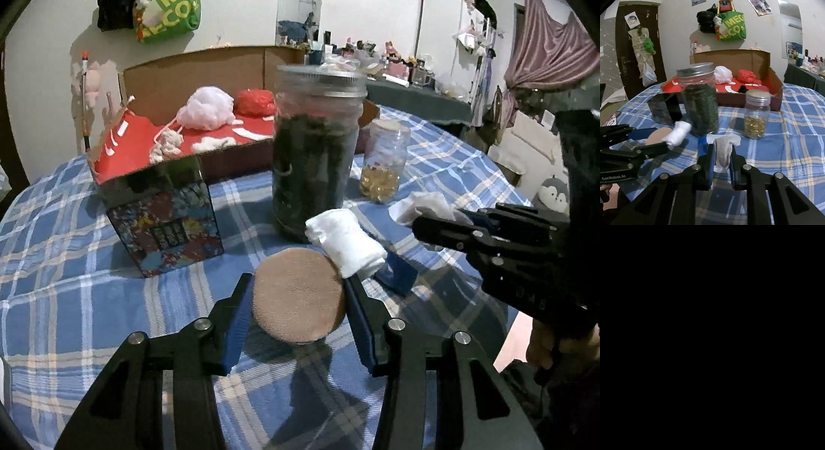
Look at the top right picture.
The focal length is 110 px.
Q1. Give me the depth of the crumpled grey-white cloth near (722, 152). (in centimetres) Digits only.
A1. 10.7

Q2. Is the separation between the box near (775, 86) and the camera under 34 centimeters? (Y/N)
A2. Y

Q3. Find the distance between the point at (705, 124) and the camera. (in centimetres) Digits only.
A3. 17.7

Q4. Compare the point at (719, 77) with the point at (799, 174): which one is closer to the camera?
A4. point at (799, 174)

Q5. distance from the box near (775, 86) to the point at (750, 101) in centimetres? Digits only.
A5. 17.1

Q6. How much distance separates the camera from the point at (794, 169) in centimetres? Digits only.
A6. 10.5

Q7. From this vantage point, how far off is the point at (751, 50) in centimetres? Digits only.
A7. 38.0

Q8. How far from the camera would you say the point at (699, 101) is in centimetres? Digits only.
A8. 15.3

